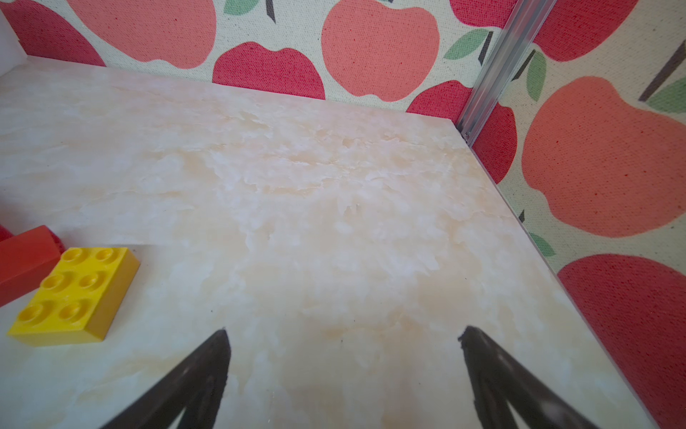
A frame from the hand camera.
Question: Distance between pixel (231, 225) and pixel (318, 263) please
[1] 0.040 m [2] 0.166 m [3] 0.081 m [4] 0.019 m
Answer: 3

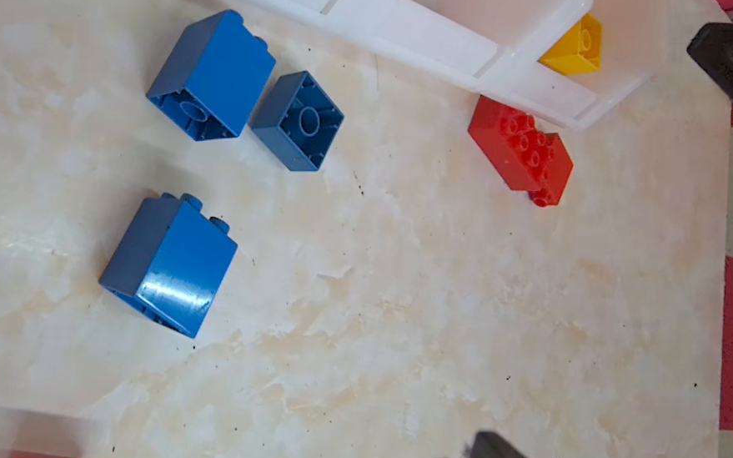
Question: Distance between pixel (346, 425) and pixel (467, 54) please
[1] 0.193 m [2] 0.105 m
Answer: 1

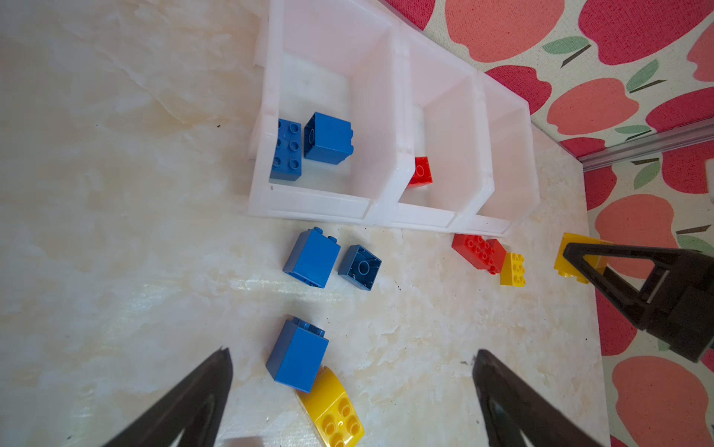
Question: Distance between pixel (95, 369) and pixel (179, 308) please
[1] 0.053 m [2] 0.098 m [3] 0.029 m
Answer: 1

